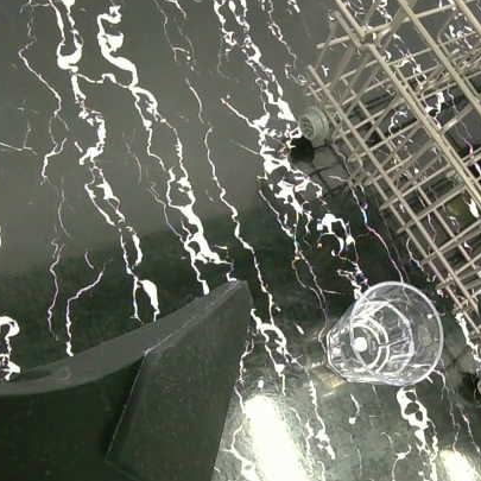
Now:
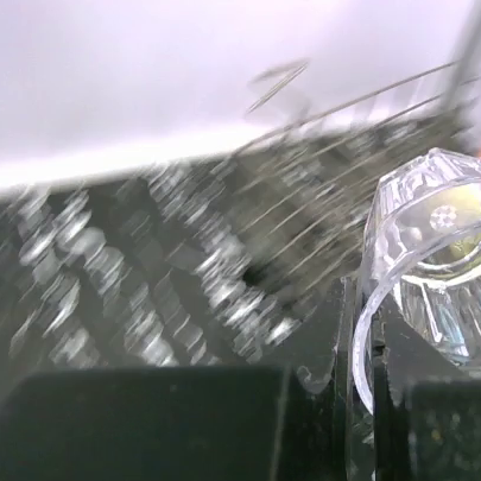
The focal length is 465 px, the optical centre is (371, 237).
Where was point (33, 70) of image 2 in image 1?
out of view
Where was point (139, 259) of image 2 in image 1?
[189, 97]
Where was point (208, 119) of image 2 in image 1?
out of view
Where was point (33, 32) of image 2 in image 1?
out of view
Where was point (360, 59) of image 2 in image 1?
out of view
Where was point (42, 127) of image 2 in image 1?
out of view
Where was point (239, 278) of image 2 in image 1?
[296, 147]
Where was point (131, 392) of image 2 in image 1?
on the gripper
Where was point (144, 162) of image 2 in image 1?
out of view
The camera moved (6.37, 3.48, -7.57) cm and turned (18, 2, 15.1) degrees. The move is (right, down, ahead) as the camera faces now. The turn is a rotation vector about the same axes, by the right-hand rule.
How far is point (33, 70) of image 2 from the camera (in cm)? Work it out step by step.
In image 1: out of view, so can't triangulate
Depth by eye: about 50.6 cm
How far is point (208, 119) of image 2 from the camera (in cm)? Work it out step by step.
In image 1: out of view, so can't triangulate
Depth by eye: about 69.3 cm
